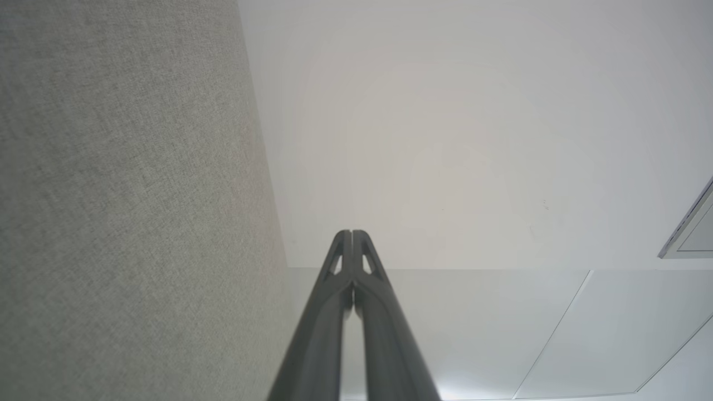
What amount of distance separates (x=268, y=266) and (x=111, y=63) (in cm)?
30.5

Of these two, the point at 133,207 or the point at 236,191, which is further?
the point at 236,191

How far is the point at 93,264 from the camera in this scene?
130mm

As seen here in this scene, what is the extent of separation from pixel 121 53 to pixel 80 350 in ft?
0.514

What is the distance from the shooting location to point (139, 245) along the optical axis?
0.519ft

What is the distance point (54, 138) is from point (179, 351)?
0.533 feet

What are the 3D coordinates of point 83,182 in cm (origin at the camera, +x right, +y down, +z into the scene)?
(-13.1, -0.4, 12.6)

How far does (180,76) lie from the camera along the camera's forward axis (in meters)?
0.197

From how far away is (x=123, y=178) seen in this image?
0.148 metres

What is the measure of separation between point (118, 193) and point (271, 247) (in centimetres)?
27.0

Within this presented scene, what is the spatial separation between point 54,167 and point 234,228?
170 mm

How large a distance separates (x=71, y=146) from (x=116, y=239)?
5.2cm

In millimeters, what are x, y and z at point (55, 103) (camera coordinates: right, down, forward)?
(-133, -38, 113)

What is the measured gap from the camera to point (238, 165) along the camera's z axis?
0.287 m

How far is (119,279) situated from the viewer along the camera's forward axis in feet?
0.476

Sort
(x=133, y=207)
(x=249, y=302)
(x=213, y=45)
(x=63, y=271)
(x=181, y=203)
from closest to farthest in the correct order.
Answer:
(x=63, y=271) → (x=133, y=207) → (x=181, y=203) → (x=213, y=45) → (x=249, y=302)

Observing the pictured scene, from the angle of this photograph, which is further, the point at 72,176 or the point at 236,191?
the point at 236,191

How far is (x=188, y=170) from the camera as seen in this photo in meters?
0.203

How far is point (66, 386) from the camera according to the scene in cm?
11.7

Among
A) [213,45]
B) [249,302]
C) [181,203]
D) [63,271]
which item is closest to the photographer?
[63,271]

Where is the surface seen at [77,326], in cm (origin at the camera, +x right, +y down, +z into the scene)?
(-13.4, 6.5, 12.2)

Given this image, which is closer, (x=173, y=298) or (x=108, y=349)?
(x=108, y=349)

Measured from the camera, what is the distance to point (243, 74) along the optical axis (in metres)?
0.318
